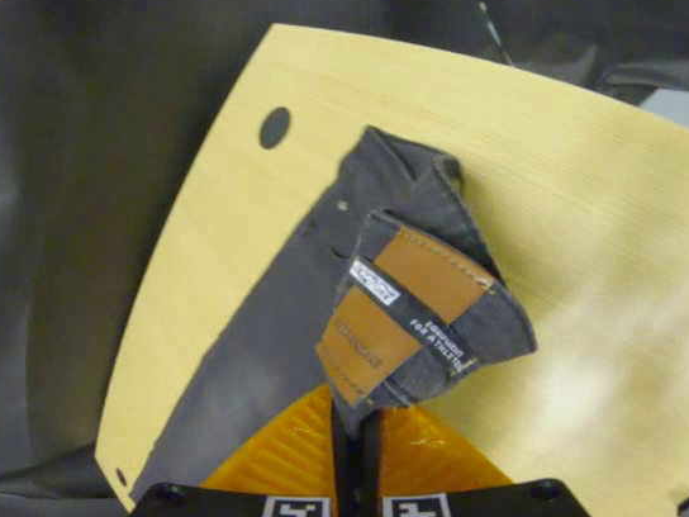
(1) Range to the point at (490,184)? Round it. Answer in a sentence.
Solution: The depth of the point at (490,184) is 28cm.
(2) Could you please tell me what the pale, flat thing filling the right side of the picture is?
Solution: A light wooden board
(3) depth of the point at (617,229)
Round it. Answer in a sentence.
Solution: Judging by eye, the point at (617,229) is 22cm from the camera.
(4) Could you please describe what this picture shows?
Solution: A gripper with orange fingers is holding a dark grey piece of fabric with a brown patch and a printed label, over a pale wooden board with black sheeting around it.
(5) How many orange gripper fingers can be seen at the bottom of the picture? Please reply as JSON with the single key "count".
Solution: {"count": 2}
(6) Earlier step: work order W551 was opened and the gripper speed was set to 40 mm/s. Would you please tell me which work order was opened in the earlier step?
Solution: The work order opened was W551.
